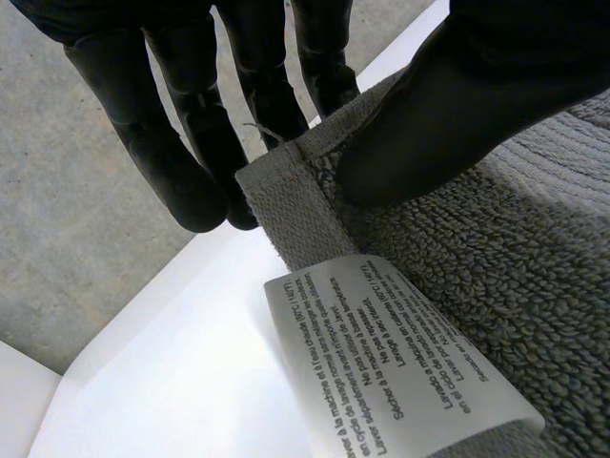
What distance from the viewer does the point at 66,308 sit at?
503 mm

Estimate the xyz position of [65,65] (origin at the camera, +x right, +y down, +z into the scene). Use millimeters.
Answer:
(-293, -203, 451)

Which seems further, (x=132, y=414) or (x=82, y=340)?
(x=82, y=340)

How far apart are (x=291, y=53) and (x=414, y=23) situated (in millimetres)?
207

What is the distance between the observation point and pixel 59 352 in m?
0.51

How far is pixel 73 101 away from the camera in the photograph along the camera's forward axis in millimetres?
461

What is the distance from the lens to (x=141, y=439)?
0.23 metres

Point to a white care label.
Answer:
(391, 366)

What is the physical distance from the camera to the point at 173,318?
343mm

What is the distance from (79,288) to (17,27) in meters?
0.32

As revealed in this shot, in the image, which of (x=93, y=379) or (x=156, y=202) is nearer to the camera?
(x=93, y=379)

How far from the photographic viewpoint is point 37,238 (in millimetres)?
476

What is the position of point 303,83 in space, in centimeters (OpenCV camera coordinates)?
(-0.3, -22.3, 56.0)

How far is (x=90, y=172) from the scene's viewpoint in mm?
483

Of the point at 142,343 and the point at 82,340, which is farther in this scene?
the point at 82,340

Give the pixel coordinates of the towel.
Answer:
[496, 277]

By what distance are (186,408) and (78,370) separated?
1.057ft

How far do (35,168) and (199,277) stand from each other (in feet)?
0.89

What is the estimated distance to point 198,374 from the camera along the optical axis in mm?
237
